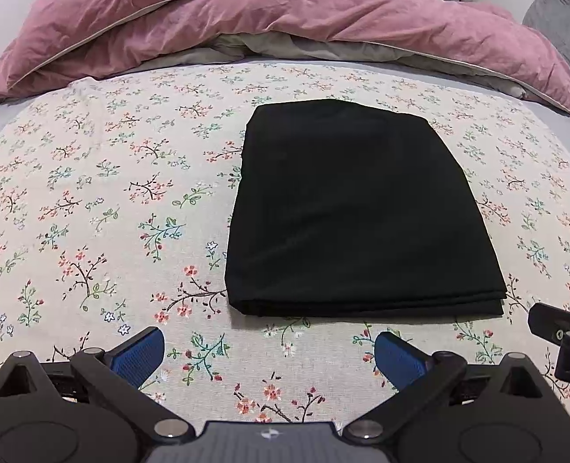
closer to camera (point [128, 16] vs the black pants at [359, 215]): The black pants at [359, 215]
dist the black pants at [359, 215] to point [128, 16]: 68.7 centimeters
Euclidean point [486, 204]–point [70, 305]: 42.0 centimeters
Distance (point [387, 386], point [109, 12]): 81.4 centimeters
point [389, 273] z-depth: 22.7 centimeters
camera range to point [356, 335]: 21.1 centimeters
deeper of point [486, 204] and point [387, 386]: Point [486, 204]
point [70, 305] vs point [109, 12] farther: Point [109, 12]
